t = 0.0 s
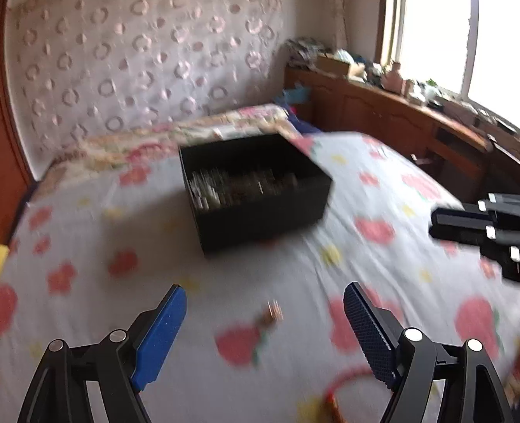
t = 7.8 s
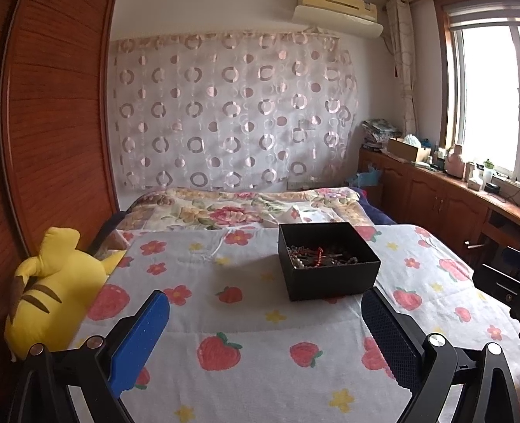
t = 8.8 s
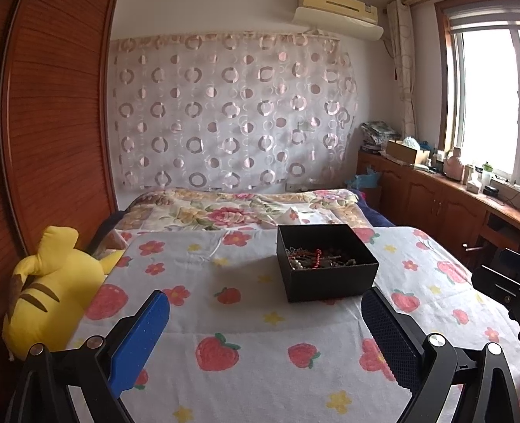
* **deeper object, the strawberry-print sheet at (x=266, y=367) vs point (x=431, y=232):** point (x=431, y=232)
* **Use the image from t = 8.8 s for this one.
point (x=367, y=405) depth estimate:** 16 cm
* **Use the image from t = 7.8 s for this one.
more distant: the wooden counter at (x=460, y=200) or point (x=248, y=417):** the wooden counter at (x=460, y=200)
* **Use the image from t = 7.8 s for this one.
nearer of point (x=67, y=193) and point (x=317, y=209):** point (x=67, y=193)
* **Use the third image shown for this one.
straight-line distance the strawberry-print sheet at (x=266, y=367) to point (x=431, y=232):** 161 cm
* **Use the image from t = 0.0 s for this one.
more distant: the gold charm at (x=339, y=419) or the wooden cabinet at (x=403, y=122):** the wooden cabinet
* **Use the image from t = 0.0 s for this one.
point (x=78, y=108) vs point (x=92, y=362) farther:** point (x=78, y=108)
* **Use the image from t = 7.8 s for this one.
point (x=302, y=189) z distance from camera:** 229 cm
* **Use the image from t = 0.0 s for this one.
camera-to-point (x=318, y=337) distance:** 15 cm
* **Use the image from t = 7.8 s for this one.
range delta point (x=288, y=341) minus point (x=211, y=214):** -96 cm
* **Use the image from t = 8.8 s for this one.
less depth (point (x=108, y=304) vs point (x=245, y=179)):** point (x=108, y=304)
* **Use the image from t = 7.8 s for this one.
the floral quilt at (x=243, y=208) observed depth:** 131 cm
